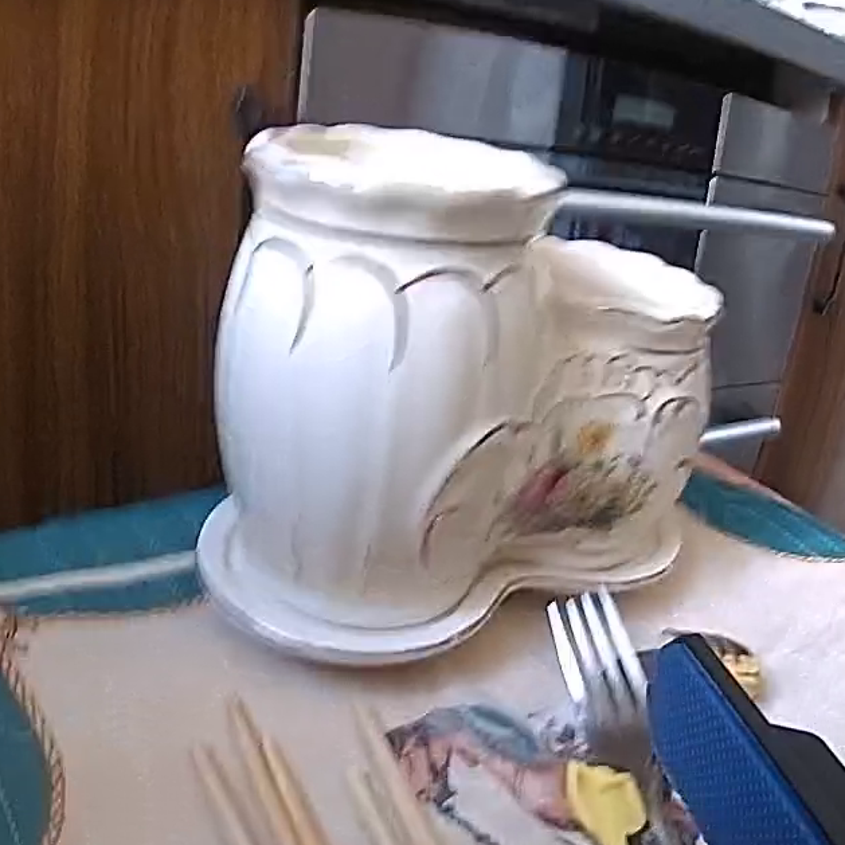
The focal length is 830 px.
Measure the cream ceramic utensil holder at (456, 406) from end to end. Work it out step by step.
Real size ≈ 15.1 cm
Endpoints: (430, 649), (489, 146)
Size in pixels = √((489 - 430)² + (649 - 146)²) = 506 px
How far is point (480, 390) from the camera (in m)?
0.20
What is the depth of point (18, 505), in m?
0.52
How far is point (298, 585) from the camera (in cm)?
24.2
